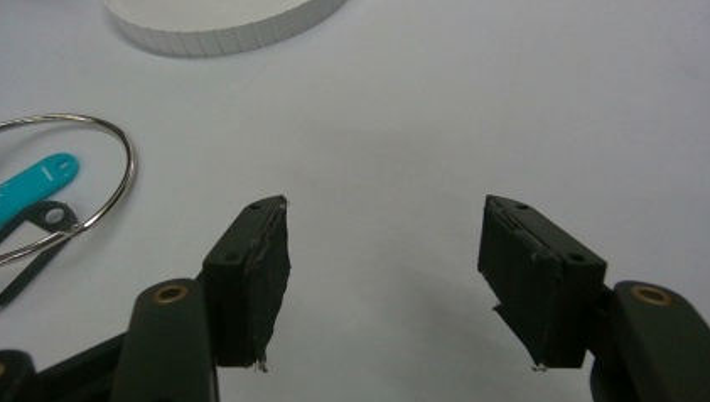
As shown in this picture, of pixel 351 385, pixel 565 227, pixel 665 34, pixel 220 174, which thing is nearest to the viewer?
pixel 351 385

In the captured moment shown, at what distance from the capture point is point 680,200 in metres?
0.146

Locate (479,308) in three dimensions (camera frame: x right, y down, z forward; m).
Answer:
(0.044, 0.038, 0.129)

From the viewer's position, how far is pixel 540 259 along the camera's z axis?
0.243 ft

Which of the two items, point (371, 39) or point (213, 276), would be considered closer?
point (213, 276)

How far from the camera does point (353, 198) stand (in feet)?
0.509

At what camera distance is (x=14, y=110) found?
19.6 cm

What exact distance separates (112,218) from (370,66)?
0.144 meters

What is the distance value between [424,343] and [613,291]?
0.069 m

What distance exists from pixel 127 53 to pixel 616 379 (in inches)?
10.41

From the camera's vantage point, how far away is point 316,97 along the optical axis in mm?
187

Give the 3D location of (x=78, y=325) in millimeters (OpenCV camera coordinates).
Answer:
(-102, 46, 134)

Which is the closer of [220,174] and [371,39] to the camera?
[220,174]

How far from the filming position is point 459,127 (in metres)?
0.171

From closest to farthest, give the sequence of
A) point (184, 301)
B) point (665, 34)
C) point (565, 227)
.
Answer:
point (184, 301) → point (565, 227) → point (665, 34)

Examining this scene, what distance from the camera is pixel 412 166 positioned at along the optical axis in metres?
0.162

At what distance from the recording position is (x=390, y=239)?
0.145 meters

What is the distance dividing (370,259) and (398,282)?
1.4cm

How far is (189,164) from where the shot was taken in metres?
0.170

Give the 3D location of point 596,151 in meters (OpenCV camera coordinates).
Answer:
(0.106, -0.022, 0.160)

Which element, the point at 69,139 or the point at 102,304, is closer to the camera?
the point at 102,304

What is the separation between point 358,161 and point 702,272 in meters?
0.135
